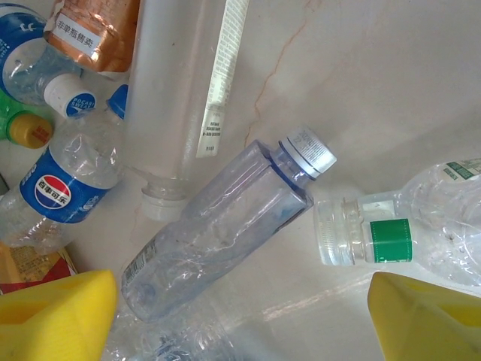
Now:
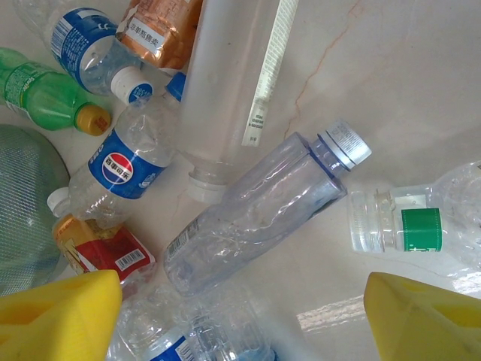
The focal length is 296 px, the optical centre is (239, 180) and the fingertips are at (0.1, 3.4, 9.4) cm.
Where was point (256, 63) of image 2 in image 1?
[205, 66]
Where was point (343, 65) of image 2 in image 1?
[302, 63]
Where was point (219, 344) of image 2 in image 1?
out of view
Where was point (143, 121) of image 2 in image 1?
[80, 141]
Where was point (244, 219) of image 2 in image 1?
[205, 240]
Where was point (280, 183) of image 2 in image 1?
[242, 198]
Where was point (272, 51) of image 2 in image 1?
[223, 51]
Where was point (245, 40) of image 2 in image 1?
[191, 40]
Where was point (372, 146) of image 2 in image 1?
[337, 151]
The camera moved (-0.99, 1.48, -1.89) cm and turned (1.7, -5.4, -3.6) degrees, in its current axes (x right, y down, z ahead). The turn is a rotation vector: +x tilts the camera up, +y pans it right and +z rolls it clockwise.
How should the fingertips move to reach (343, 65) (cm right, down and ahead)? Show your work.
In image 1: (302, 63)
Lens distortion: small, but the shift is too small to rely on once the turn is undone
Depth ≈ 21.8 cm
Right of the camera = (x − centre x) × depth / focal length = (343 − 239) × 21.8 / 296 = 7.7 cm
Down from the camera = (y − centre y) × depth / focal length = (65 − 180) × 21.8 / 296 = -8.5 cm
From the fingertips = (right, down, depth) − fingertips = (7.7, -8.5, 21.8) − (0.1, 3.4, 9.4) = (7.6, -11.9, 12.4) cm
Between the fingers? no
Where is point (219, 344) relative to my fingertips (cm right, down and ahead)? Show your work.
In image 1: out of view, so can't triangulate
Depth ≈ 27.2 cm
Right of the camera = (x − centre x) × depth / focal length = (219 − 239) × 27.2 / 296 = -1.8 cm
Down from the camera = (y − centre y) × depth / focal length = (344 − 180) × 27.2 / 296 = 15.1 cm
From the fingertips = (right, down, depth) − fingertips = (-1.8, 15.1, 27.2) − (0.1, 3.4, 9.4) = (-1.9, 11.7, 17.8) cm
Between the fingers? no
